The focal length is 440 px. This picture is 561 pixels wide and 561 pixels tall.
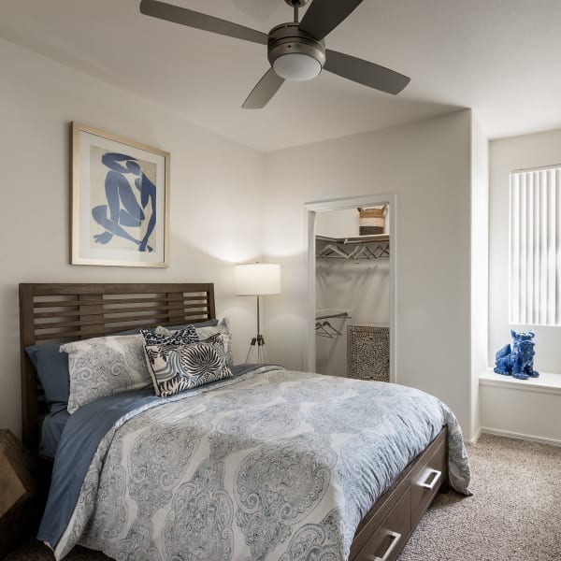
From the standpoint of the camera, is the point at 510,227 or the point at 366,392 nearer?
the point at 366,392

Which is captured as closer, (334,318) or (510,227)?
(510,227)

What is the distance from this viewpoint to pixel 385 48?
253 centimetres

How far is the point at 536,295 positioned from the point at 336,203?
2.07 metres

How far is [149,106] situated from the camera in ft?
11.0

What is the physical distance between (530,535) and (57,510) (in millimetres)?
2359

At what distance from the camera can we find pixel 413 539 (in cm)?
225

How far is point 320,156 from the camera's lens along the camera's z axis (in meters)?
4.25

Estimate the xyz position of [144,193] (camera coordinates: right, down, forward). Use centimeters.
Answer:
(-102, -66, 329)

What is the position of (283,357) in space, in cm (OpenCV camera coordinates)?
(3, 78, 445)

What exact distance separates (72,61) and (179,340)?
187 cm

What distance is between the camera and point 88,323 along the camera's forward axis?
2.82m

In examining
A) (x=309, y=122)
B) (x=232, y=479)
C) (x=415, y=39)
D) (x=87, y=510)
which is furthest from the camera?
(x=309, y=122)

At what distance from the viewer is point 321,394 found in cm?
252

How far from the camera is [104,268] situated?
9.96 ft

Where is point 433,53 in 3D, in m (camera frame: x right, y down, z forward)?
(0.91, -1.34, 2.59)

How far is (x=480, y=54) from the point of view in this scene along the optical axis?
102 inches

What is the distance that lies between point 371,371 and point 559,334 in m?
1.74

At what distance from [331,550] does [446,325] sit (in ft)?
8.19

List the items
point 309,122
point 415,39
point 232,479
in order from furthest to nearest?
1. point 309,122
2. point 415,39
3. point 232,479

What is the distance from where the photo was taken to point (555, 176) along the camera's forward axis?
3.98 metres

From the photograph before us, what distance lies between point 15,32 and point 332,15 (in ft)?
6.12

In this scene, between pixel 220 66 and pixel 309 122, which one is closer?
pixel 220 66
